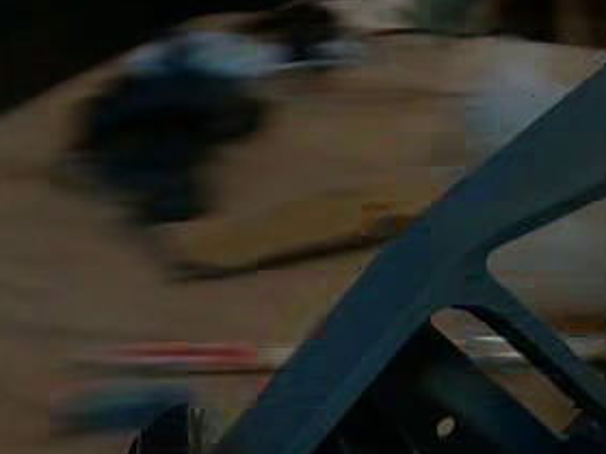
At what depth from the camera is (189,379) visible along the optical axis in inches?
11.53

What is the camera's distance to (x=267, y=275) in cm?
35.6

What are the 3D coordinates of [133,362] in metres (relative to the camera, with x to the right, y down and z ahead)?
(-0.058, 0.046, 0.297)

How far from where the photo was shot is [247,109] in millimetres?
476

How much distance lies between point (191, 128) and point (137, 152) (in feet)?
0.099

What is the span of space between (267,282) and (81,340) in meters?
0.079

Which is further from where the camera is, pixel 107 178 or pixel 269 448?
pixel 107 178

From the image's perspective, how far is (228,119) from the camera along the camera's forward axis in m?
0.471

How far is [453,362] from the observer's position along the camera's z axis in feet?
0.382

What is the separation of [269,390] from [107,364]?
20.7 centimetres

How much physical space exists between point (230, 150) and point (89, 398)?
0.709 ft

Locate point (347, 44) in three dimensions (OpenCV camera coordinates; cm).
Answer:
(2.7, -12.0, 60.3)

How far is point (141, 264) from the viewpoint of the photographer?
0.358 meters

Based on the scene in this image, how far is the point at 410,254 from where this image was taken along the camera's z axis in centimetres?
9.5

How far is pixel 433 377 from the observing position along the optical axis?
0.115 meters

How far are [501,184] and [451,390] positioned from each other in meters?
0.032

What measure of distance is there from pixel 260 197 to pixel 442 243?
32.5 cm

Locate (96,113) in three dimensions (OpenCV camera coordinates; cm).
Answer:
(-10.9, -6.0, 46.1)

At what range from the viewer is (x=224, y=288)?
0.345m
